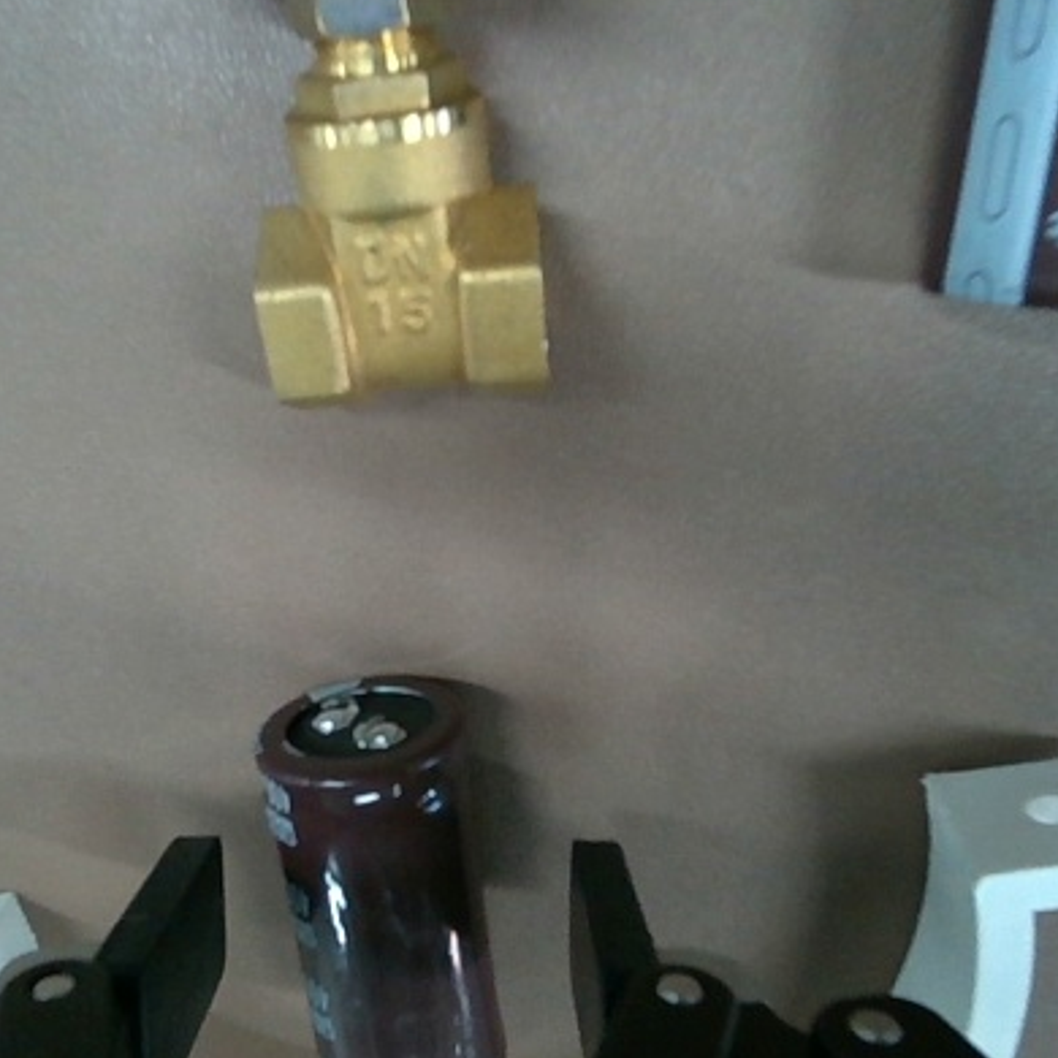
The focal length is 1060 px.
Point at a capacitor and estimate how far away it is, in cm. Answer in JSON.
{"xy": [362, 758], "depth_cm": 14.0}
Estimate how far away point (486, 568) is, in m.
0.15
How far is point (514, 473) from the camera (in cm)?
15.1
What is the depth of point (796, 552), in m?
0.15
